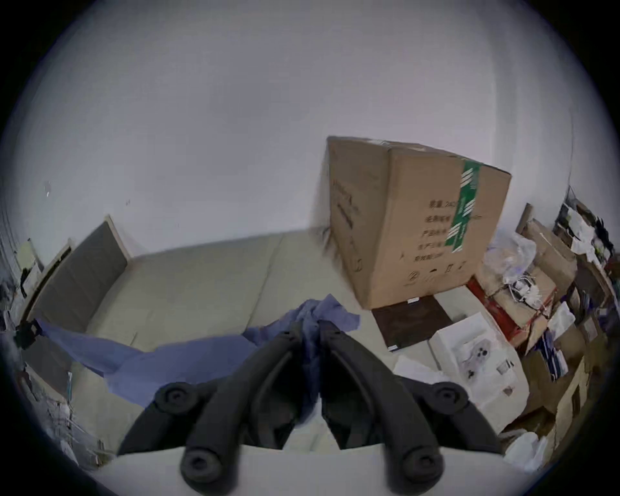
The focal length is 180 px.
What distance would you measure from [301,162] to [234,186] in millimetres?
368

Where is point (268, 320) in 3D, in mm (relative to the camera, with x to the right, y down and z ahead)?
(-138, 239, 570)

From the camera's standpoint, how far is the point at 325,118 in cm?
73.3

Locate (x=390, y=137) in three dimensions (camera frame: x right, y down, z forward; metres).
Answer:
(0.432, -0.589, 0.801)

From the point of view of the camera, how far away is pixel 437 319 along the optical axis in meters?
0.504

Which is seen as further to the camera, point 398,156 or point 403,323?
point 403,323

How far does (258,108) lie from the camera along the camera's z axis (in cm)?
67.0

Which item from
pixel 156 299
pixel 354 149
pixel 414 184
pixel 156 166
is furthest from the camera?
pixel 156 166

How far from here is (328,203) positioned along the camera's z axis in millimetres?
1001

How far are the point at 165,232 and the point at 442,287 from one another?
4.901ft

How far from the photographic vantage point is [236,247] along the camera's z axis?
3.088ft

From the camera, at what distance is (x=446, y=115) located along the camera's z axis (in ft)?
2.303

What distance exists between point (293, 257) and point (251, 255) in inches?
8.44

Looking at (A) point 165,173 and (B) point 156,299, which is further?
(A) point 165,173

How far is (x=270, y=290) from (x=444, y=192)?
0.655m

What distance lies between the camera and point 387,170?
0.337 meters

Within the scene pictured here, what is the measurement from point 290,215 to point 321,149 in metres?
0.390

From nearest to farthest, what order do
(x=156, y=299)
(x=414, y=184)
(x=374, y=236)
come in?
(x=414, y=184)
(x=374, y=236)
(x=156, y=299)

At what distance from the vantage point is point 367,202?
0.475m

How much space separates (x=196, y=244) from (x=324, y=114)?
3.384 feet

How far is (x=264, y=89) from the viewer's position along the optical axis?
61.6 centimetres

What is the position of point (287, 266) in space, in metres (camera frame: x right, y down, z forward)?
(-0.099, 0.080, 0.794)

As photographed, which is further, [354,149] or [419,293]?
[419,293]
